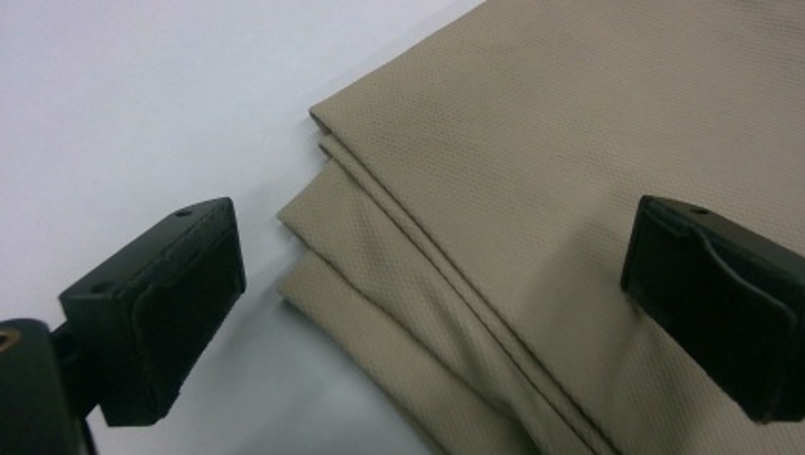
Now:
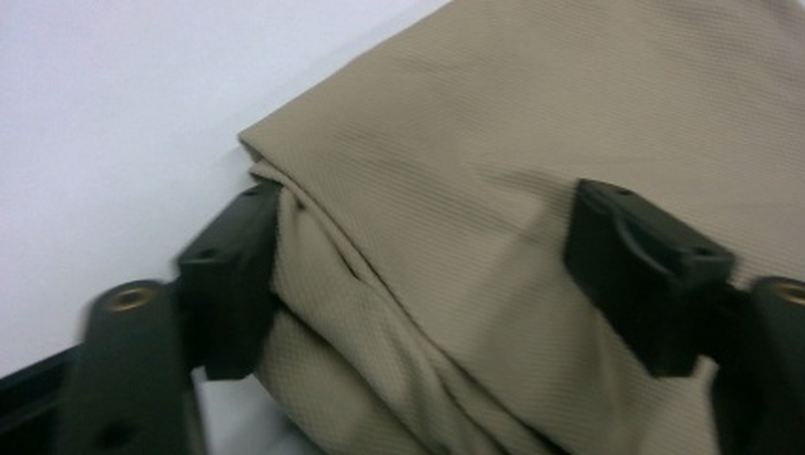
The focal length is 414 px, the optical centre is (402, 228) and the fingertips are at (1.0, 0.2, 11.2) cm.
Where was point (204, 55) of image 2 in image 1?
[250, 37]
